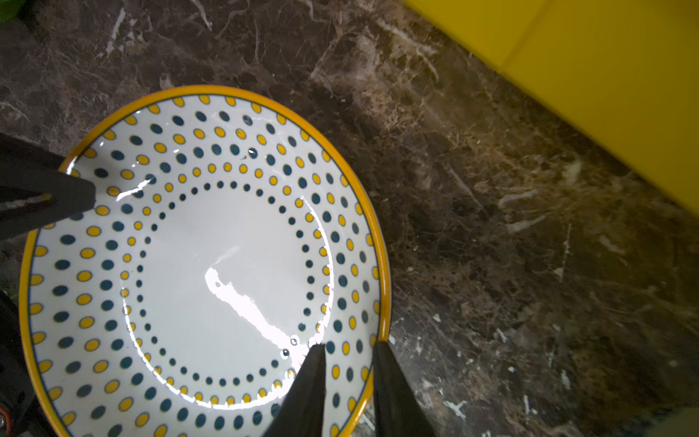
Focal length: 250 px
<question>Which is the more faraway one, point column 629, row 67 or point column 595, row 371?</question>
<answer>Point column 595, row 371.</answer>
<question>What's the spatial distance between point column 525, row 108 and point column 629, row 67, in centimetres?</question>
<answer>5 centimetres.</answer>
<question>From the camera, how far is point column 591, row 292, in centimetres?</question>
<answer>15 centimetres.</answer>
